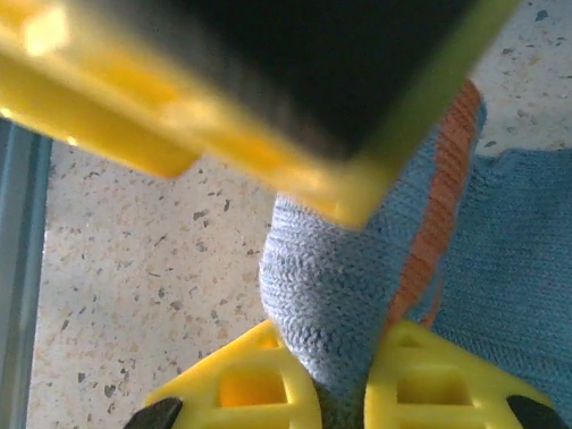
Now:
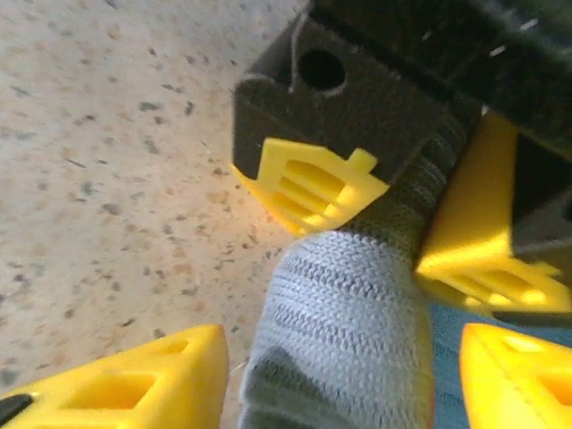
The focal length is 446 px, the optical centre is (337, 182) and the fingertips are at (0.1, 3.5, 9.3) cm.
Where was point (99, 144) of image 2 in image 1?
[168, 256]
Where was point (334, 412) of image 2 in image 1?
out of view
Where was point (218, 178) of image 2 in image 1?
[251, 258]
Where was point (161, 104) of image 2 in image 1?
[207, 210]
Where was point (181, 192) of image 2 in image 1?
[222, 278]
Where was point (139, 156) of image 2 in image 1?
[193, 257]
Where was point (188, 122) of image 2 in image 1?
[226, 216]
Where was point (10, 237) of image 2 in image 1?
[119, 340]
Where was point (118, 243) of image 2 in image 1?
[180, 333]
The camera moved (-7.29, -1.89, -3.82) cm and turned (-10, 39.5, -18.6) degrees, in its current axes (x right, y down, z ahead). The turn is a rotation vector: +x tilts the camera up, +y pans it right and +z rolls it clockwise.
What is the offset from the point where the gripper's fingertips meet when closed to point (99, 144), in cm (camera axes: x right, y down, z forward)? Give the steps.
Same point in image 1: (168, 256)
Lens distortion: small
Without the rotation = (168, 256) rotated by (10, -39.5, 18.6) degrees = (-454, 13)
Disparity in x = -454 - 99 = -553 px
Pixels from centre = -454 - 337 = -791 px
Depth = (focal length * move right - pixels from centre * move ahead) / disparity = (446 * (-7.29) - (-791) * (-3.82)) / (-553) = (-3251.34 - 3021.62) / (-553) = -6272.96 / (-553) = 11.3 cm
Right of the camera = (x - centre x) * depth / focal length = (99 - 337) * 11.3 / 446 = -6.0 cm
Down from the camera = (y - centre y) * depth / focal length = (144 - 182) * 11.3 / 446 = -1.0 cm
From the fingertips = (right, down, depth) - fingertips = (-6.0, -1.0, 11.3) - (0.1, 3.5, 9.3) = (-6.1, -4.5, 2.0) cm
Between the fingers? no
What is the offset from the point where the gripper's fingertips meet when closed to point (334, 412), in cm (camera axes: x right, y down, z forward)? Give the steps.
Same point in image 1: out of view, so can't triangulate
Estimated depth: about 8.5 cm
Right of the camera = (x - centre x) * depth / focal length = (334 - 337) * 8.5 / 446 = -0.1 cm
Down from the camera = (y - centre y) * depth / focal length = (412 - 182) * 8.5 / 446 = 4.4 cm
From the fingertips = (right, down, depth) - fingertips = (-0.1, 4.4, 8.5) - (0.1, 3.5, 9.3) = (-0.2, 0.9, -0.8) cm
Between the fingers? yes
